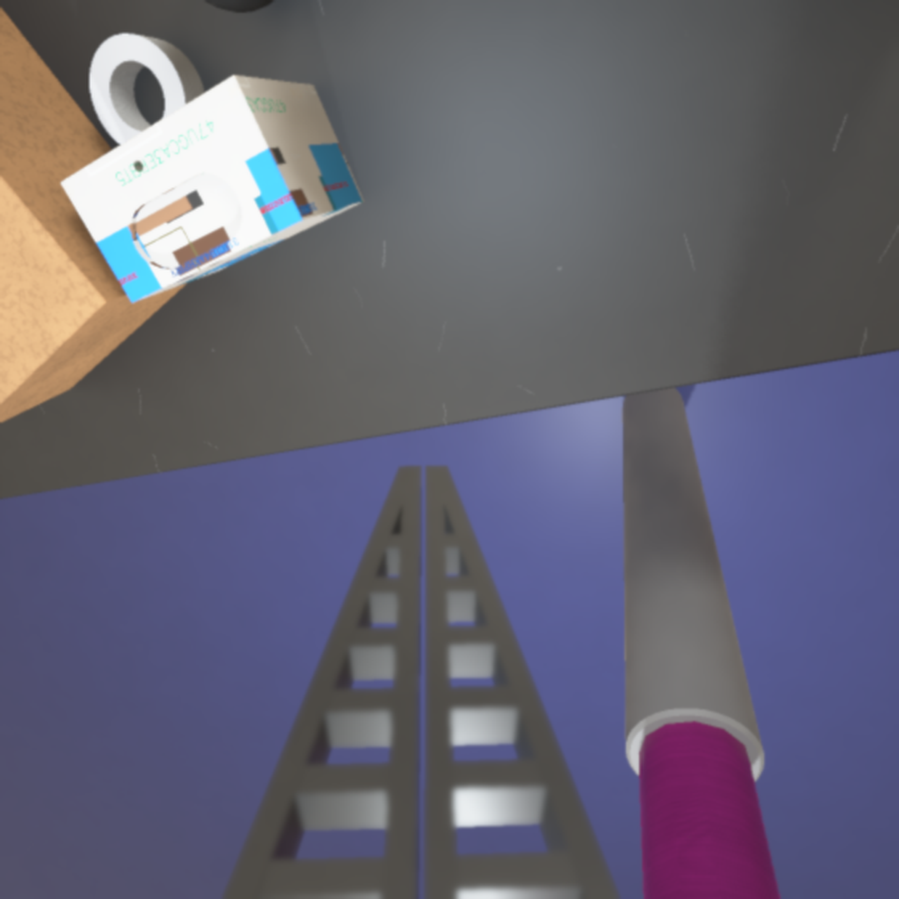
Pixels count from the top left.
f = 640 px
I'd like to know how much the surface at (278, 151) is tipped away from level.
~89°
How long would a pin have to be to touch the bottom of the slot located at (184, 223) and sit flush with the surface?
~4 mm
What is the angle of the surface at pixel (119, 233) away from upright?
~90°
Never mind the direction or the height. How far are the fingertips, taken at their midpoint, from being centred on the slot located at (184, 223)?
~157 mm
